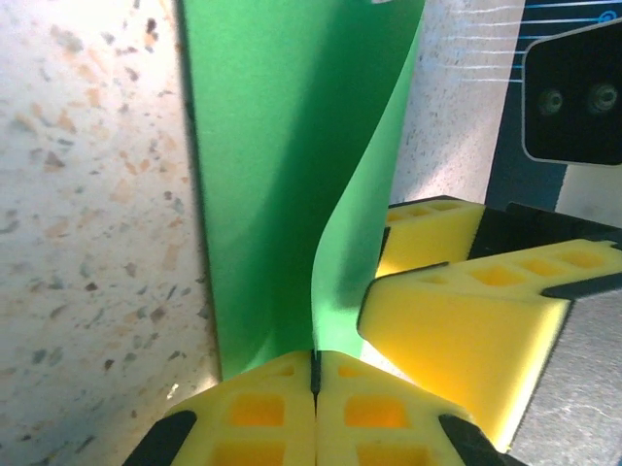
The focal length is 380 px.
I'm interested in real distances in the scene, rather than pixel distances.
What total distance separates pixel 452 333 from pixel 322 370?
2.9 centimetres

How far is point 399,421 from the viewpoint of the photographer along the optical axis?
2.56 inches

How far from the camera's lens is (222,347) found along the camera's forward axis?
9.0 cm

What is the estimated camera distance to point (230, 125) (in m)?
0.076

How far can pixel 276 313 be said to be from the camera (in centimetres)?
10.2

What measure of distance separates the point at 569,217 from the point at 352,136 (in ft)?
0.272

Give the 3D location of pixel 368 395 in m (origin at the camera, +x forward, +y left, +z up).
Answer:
(0.068, -0.010, -0.030)

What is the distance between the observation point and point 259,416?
2.70 inches

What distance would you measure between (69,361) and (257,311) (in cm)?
4.4

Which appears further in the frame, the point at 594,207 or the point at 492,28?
the point at 492,28

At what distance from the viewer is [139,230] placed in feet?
0.215

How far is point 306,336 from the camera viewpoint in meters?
0.114

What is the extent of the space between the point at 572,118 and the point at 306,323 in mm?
111

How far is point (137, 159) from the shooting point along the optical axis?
6.2 centimetres

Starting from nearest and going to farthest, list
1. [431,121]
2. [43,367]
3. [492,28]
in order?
1. [43,367]
2. [431,121]
3. [492,28]

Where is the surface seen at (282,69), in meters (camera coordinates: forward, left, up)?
(0.083, 0.006, 0.036)

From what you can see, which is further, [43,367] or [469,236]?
[469,236]
